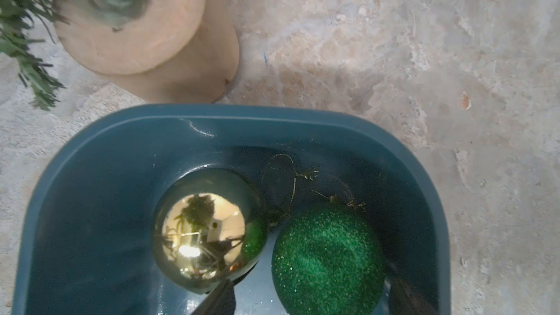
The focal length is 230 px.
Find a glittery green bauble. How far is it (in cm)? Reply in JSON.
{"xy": [327, 252], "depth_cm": 10.4}
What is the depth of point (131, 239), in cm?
13.0
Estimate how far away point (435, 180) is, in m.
0.161
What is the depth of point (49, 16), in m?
0.109
